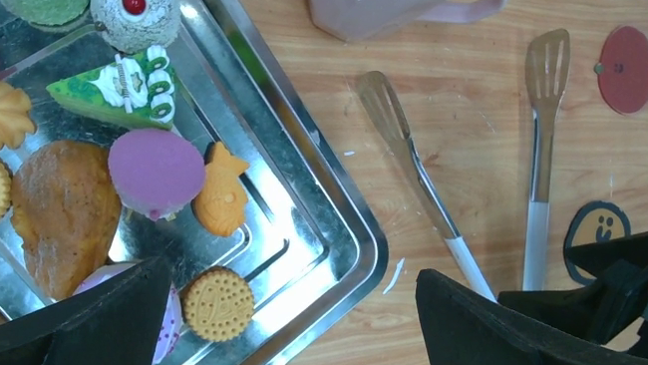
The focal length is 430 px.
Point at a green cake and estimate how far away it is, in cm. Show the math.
Pixel: (120, 94)
Endpoints: (47, 87), (173, 87)
Apparent size = 173 - 47 = 126 px
Actual size ~ 7.0 cm
Distance from the camera = focal length * actual size / apparent size = 430 * 7.0 / 126 = 23.9 cm
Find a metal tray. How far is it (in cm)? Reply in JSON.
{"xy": [308, 253], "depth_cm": 32.7}
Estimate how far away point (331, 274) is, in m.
0.334
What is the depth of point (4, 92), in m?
0.252
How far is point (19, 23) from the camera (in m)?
0.261
